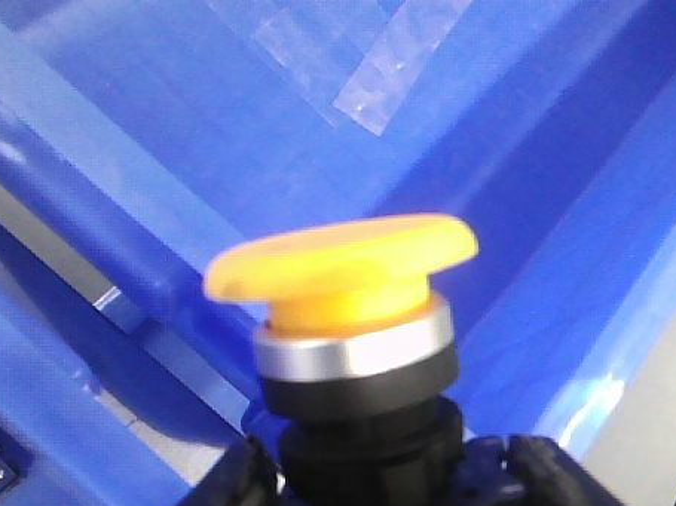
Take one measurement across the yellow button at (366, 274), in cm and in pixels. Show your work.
Actual size ~ 3.7 cm
Edges: (221, 299), (467, 258)
Size in the image = sqrt((467 - 221)**2 + (299 - 258)**2) = 249 px
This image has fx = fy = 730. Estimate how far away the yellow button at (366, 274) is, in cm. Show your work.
Depth = focal length * actual size / size in the image = 730 * 3.7 / 249 = 10.8 cm
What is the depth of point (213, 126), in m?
0.37
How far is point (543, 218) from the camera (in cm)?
42.3
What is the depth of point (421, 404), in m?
0.11
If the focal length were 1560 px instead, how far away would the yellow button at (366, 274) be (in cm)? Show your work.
Depth = focal length * actual size / size in the image = 1560 * 3.7 / 249 = 23.2 cm
